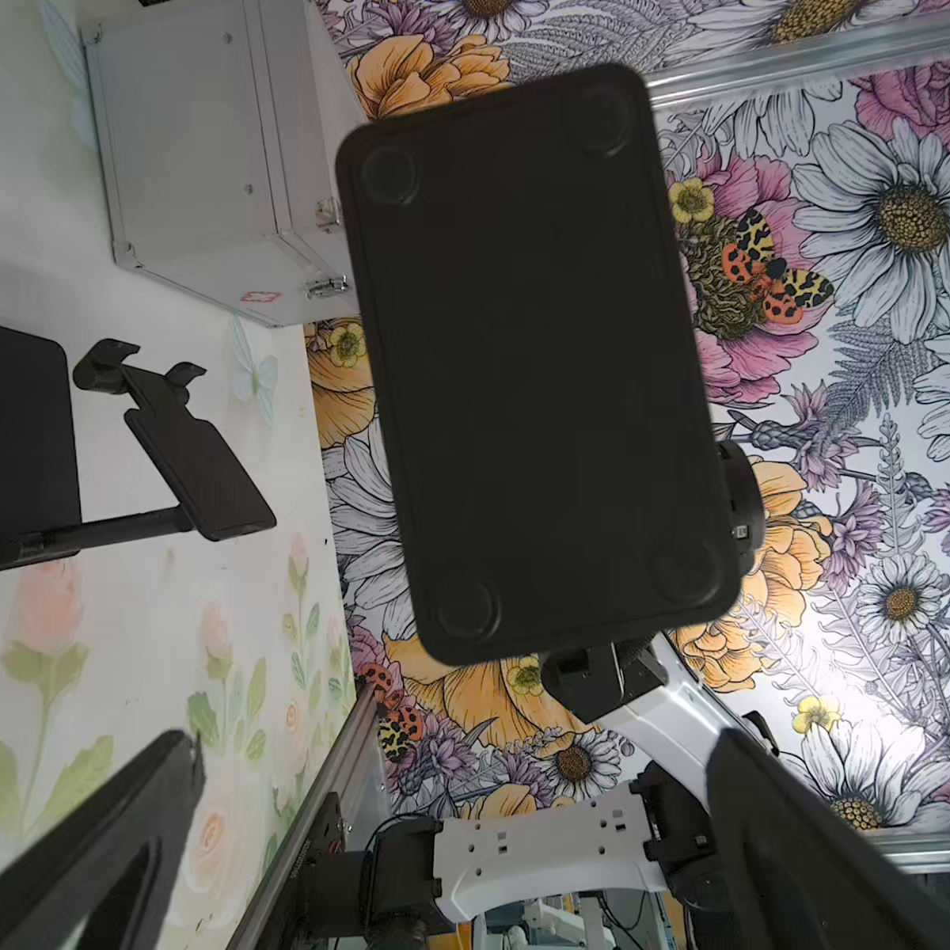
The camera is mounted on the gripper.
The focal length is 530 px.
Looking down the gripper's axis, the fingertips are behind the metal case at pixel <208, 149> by 35.2 cm.
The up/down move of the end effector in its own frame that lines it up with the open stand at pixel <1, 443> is 2.5 cm down.
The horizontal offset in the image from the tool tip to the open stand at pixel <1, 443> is 22.7 cm left.
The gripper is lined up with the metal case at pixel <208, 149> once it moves 17.0 cm left and 10.1 cm up.
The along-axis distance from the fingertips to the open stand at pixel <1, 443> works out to 17.8 cm.
